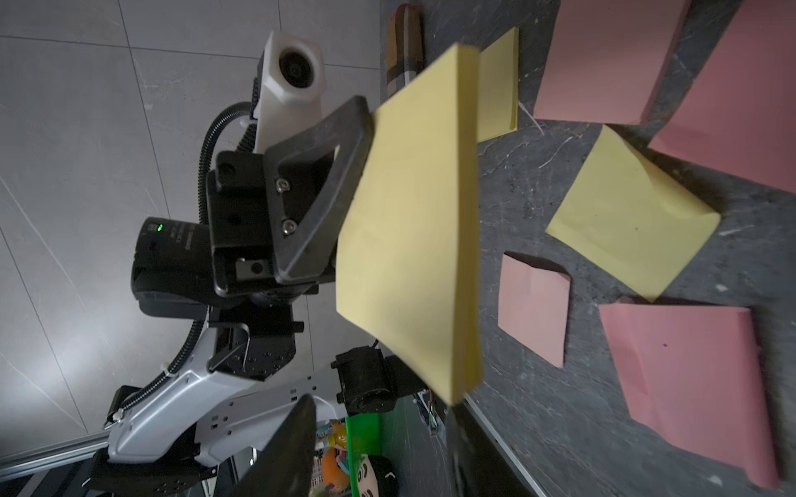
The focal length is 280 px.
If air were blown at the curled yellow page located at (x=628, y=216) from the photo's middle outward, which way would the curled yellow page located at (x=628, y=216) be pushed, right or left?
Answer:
right
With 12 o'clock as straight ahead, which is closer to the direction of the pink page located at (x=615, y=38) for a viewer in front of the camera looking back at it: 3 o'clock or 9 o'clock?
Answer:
9 o'clock
